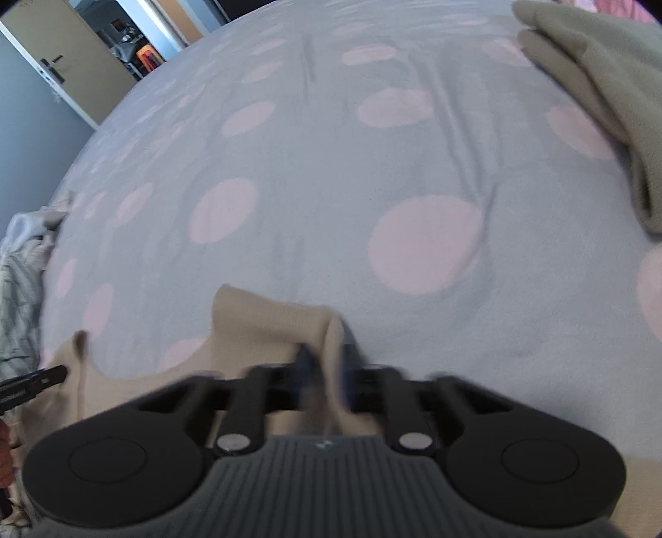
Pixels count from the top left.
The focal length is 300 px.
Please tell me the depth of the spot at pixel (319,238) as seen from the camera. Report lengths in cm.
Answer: 20.0cm
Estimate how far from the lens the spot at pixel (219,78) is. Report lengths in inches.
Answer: 17.8in
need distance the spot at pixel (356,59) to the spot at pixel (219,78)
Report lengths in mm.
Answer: 285mm
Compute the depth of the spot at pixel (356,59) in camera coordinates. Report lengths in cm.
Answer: 30.8cm
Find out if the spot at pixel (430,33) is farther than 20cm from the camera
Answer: yep
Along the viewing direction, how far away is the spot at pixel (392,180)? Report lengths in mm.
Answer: 200mm
